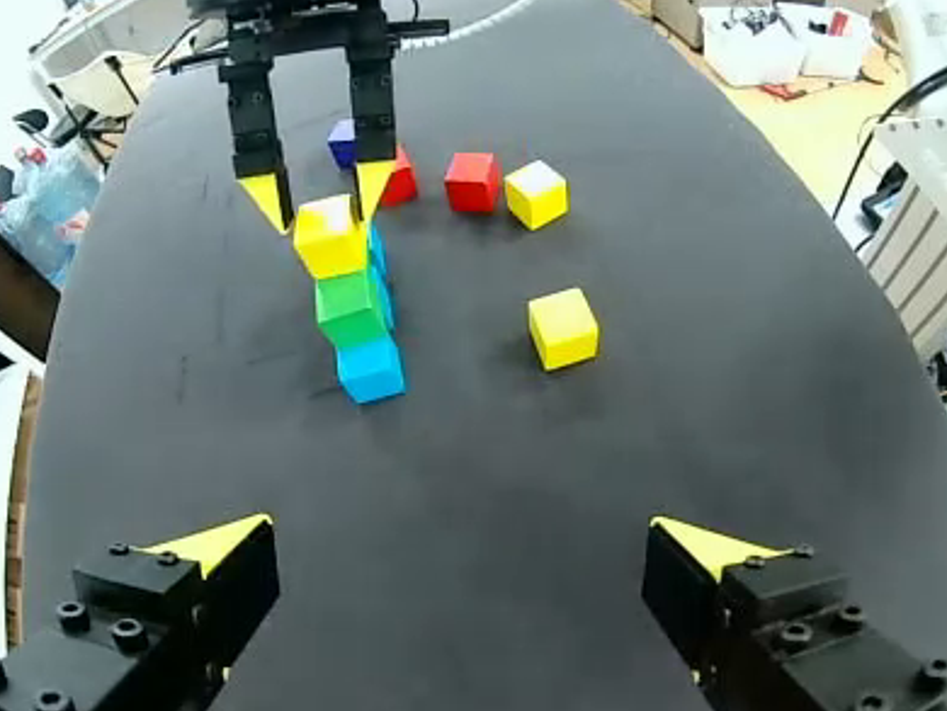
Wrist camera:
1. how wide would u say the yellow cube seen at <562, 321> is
Approx. 3.4 cm.
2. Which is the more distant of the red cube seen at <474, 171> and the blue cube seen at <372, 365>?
The red cube.
